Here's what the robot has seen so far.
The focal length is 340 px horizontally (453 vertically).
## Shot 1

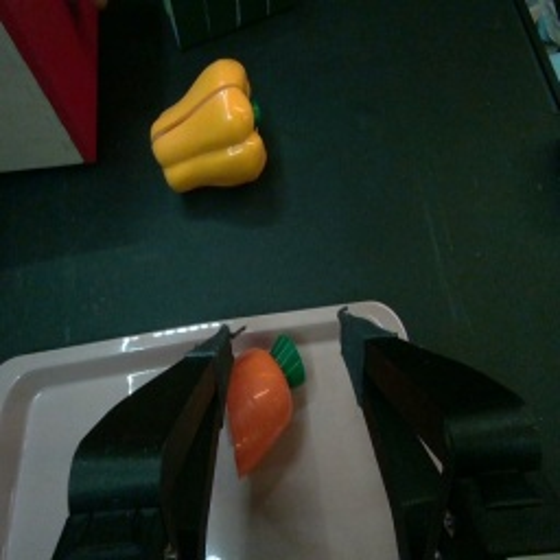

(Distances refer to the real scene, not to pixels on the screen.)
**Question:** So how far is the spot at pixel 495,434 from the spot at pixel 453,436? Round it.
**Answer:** around 1 centimetre

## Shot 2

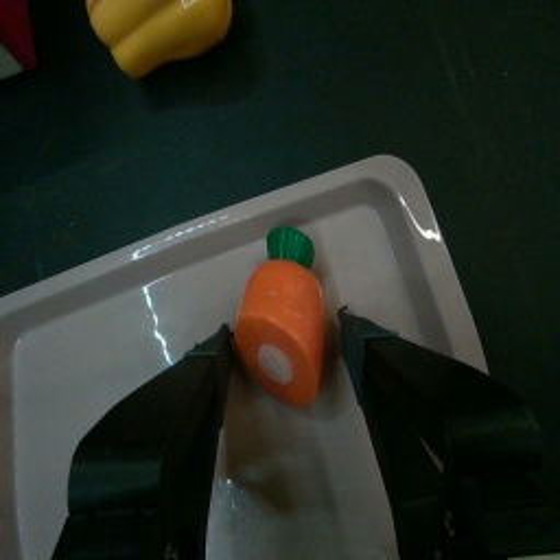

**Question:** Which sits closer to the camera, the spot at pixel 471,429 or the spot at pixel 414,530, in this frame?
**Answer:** the spot at pixel 471,429

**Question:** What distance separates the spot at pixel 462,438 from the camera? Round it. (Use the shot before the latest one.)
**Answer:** around 7 centimetres

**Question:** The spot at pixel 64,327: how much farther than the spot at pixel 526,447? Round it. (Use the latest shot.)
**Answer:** around 8 centimetres

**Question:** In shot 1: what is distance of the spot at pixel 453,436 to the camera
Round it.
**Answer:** around 7 centimetres

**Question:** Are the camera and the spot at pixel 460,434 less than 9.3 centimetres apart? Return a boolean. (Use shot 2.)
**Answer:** true

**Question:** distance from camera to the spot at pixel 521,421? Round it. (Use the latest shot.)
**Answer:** around 7 centimetres

